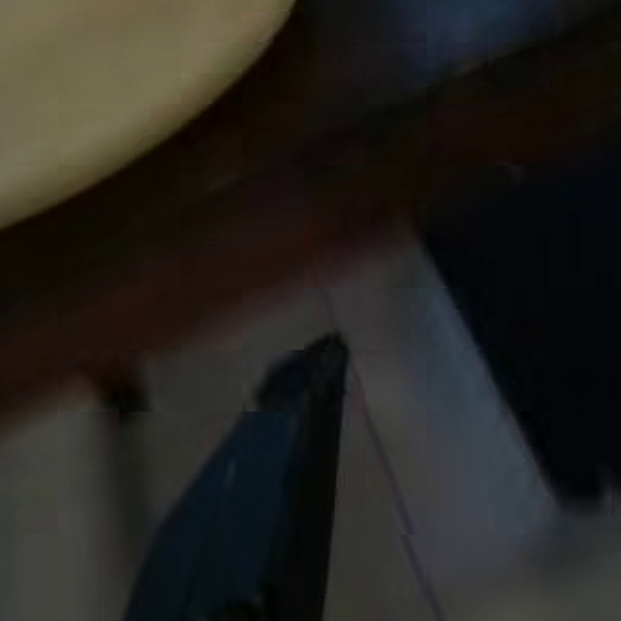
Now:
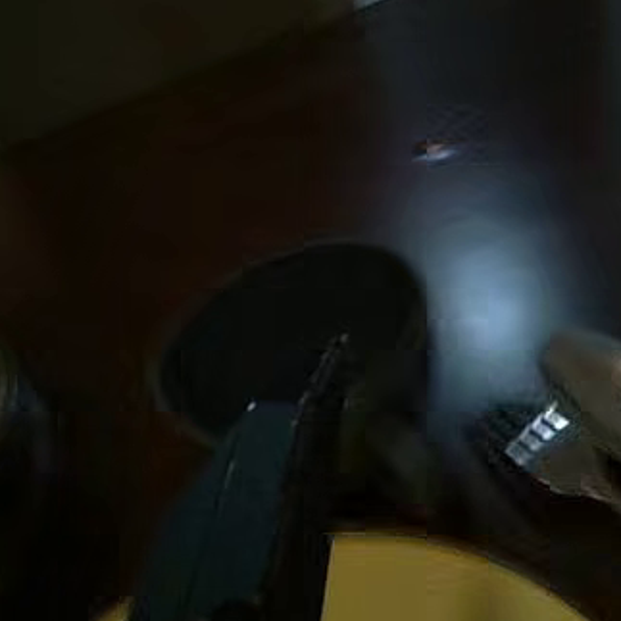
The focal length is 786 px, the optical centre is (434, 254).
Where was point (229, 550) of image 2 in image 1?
on the gripper
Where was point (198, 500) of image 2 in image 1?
on the gripper
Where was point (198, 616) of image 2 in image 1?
on the gripper
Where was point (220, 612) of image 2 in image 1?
on the gripper
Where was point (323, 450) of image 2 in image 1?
on the gripper
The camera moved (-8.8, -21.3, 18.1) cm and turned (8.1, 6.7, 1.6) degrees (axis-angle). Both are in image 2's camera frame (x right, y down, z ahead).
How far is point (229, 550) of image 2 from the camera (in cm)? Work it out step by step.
In image 1: it moves with the camera, so can't triangulate
Depth ≈ 7.1 cm
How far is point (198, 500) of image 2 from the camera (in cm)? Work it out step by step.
In image 1: it moves with the camera, so can't triangulate
Depth ≈ 7.7 cm
